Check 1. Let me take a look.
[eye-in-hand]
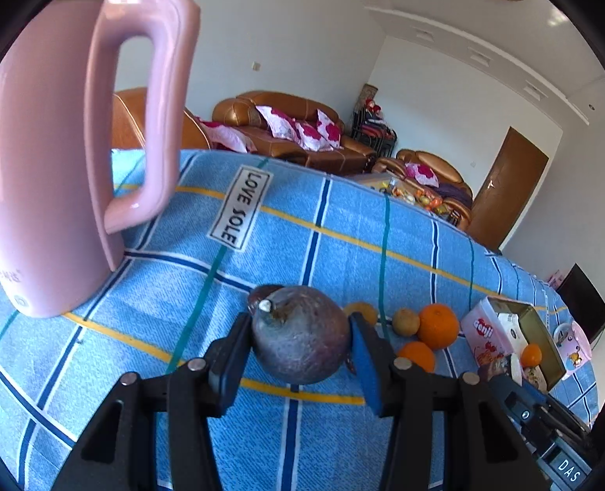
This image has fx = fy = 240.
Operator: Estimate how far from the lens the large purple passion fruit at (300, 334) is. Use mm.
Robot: Around 91 mm.
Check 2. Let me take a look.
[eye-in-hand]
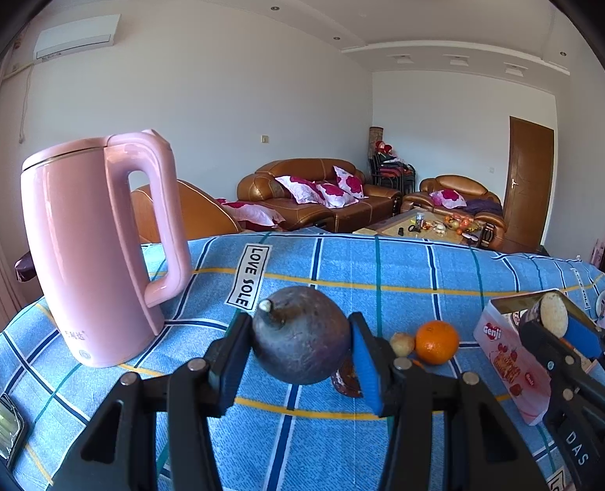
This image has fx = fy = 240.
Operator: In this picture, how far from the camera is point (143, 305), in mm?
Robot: Around 199 mm.
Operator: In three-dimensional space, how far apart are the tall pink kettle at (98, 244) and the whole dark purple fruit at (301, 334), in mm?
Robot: Around 186 mm.
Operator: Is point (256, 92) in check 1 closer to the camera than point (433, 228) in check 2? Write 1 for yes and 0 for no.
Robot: 0
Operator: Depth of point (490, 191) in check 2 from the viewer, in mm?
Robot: Around 2981 mm.
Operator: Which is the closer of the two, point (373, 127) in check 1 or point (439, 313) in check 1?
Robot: Point (439, 313) in check 1.
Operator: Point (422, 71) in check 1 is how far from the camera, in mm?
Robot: Around 2945 mm.
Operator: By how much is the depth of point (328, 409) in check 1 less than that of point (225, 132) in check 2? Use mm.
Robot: 1992 mm.
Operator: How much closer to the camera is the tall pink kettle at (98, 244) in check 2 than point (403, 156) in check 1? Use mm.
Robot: 3194 mm.
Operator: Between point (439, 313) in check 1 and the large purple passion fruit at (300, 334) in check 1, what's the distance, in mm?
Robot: Around 161 mm.
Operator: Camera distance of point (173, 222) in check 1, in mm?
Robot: Around 199 mm.
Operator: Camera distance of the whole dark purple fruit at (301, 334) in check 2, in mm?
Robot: Around 93 mm.
